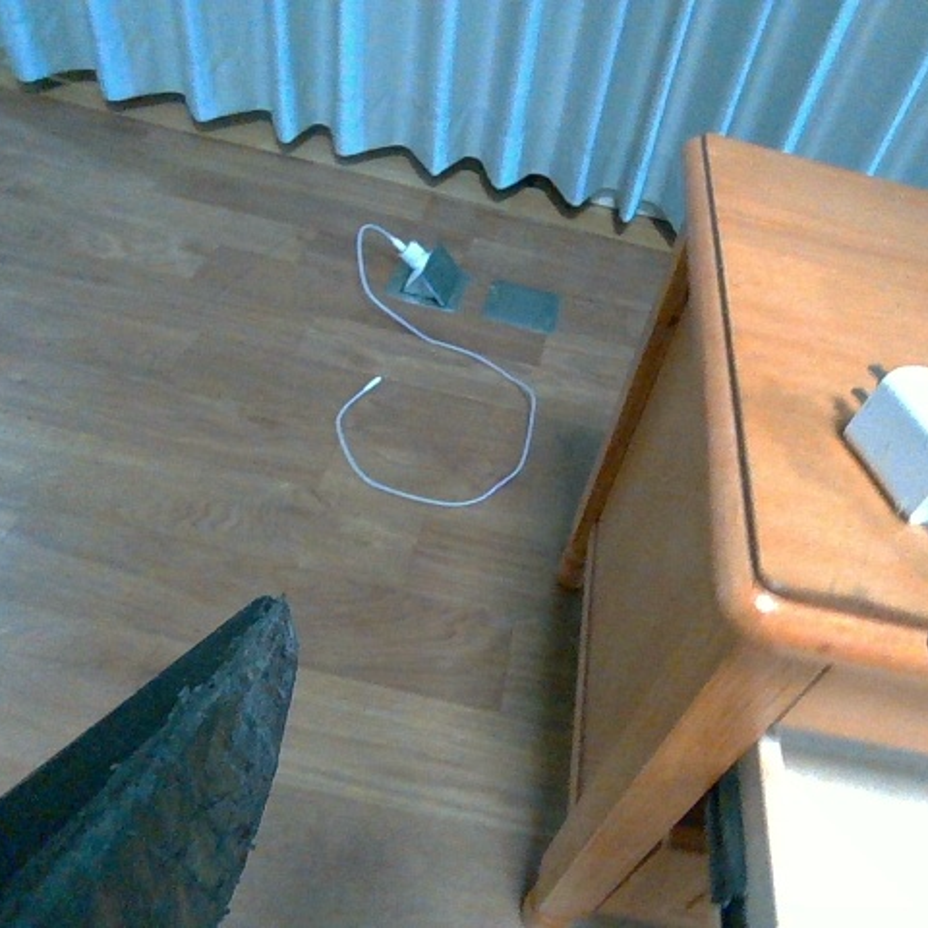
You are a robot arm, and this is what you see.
[request] Estimate the left/right move needed to align the gripper with the charger at (915, 435). Give it in inches. Just the number. Count left as positive.
[reply] -5.2
[request] How far away along the pointing direction is the charger at (915, 435) from the gripper fingertips? Give it in inches. Just the number.
[reply] 6.7
